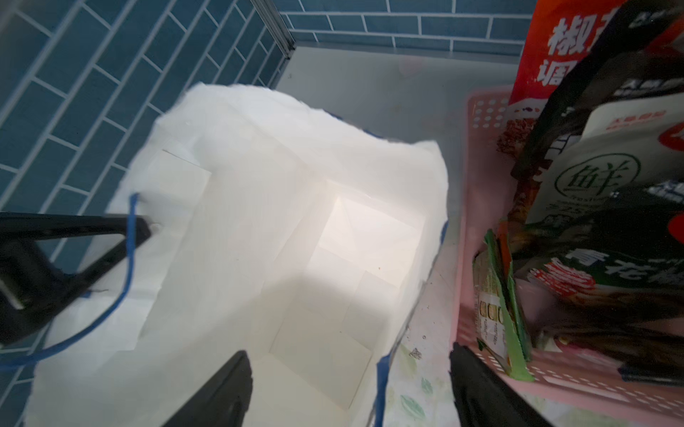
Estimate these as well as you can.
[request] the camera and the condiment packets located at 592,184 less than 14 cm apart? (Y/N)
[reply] N
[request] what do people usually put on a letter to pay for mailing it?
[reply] a postage stamp
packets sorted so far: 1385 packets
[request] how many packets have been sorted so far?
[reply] 1385 packets have been sorted so far.
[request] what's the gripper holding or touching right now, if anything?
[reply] the black gripper part on the left seems to be at the blue-trimmed edge of the white bag.
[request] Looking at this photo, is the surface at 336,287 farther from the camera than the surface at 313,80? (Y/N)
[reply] N
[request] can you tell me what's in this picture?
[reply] an open white bag with blue trim sits on a counter against blue-grey tiles, next to a pink basket full of food packets, with black gripper parts at the edges.
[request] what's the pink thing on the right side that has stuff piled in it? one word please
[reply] basket
